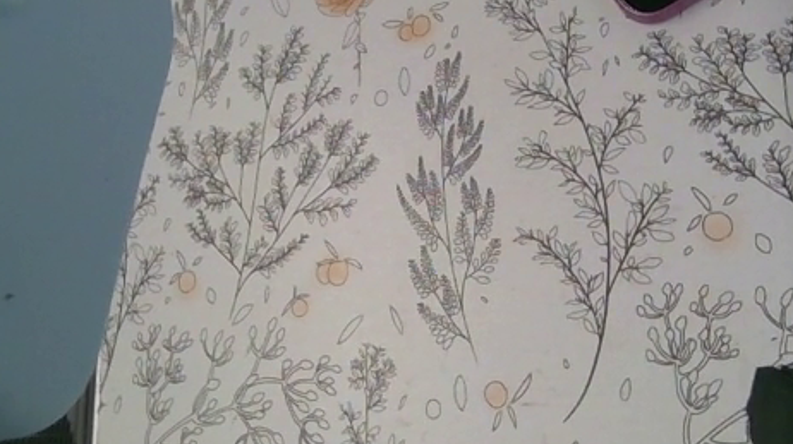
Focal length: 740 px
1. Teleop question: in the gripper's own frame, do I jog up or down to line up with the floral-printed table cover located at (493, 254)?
Down.
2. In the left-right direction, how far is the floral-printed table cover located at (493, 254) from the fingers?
Right by 1.0in.
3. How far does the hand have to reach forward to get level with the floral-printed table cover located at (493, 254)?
5.8in.
